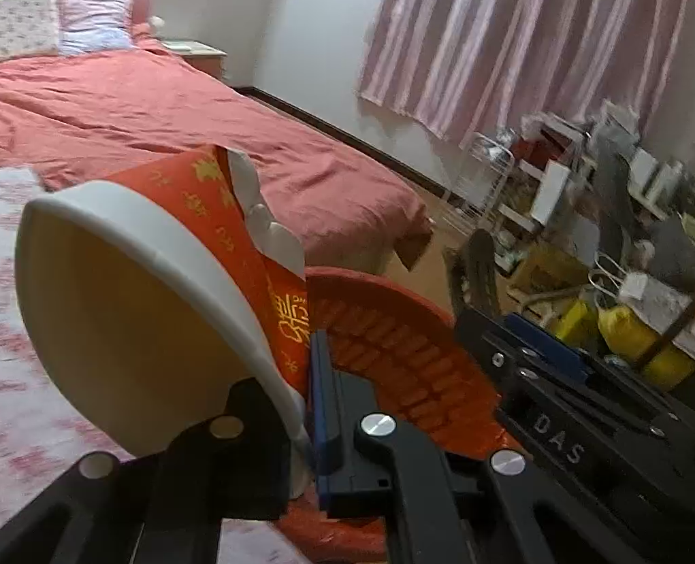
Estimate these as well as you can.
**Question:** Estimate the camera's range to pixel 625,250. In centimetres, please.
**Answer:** 107

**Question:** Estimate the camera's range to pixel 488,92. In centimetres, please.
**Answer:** 202

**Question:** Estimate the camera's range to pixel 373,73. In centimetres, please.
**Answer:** 240

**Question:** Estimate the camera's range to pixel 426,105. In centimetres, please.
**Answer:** 229

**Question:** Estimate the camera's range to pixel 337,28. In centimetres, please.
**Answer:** 244

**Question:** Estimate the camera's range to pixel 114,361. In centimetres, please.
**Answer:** 11

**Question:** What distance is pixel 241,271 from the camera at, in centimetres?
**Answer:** 9

